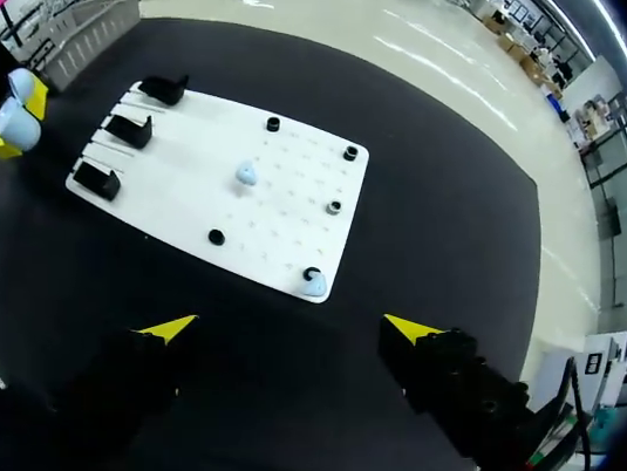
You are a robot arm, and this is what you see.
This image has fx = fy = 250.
The range from the camera to the board at [172, 195] is 7.4 inches.
The range from the camera to the point at [428, 113] is 11.7 inches.
The range from the camera to the point at [175, 258] is 7.1 inches.
The range from the camera to the point at [125, 241] is 6.8 inches.
The range from the camera to the point at [493, 219] is 11.0 inches.
The range from the camera to the point at [170, 277] is 6.9 inches.
The depth at the point at [448, 335] is 3.0 inches.
In camera coordinates, the point at [283, 260] has a depth of 7.8 inches.
